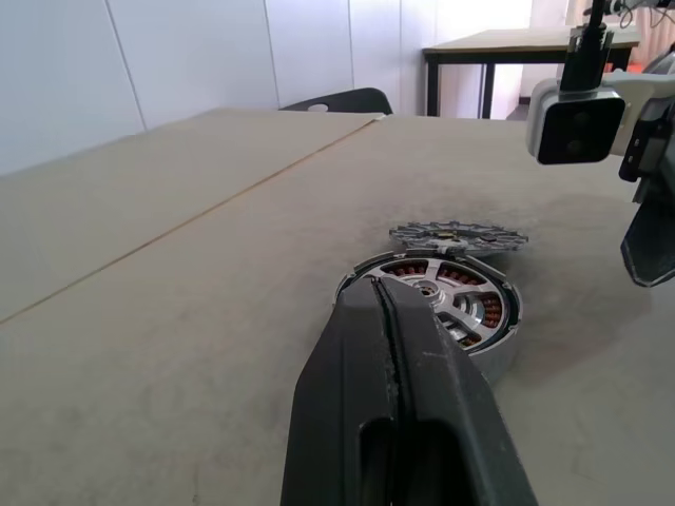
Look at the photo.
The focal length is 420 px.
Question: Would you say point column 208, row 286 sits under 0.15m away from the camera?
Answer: No.

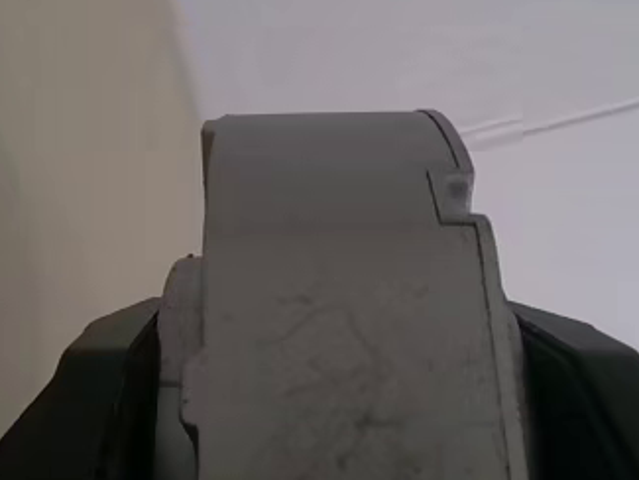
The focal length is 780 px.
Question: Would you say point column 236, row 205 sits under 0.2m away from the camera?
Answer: Yes.

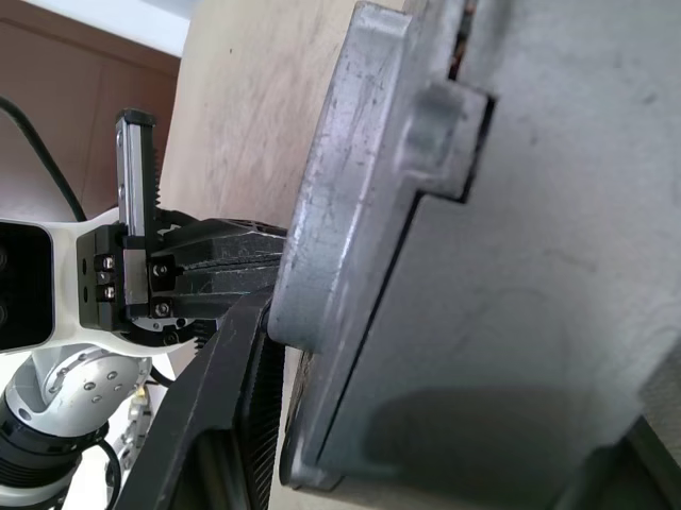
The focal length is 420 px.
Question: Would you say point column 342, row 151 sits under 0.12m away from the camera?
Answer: Yes.

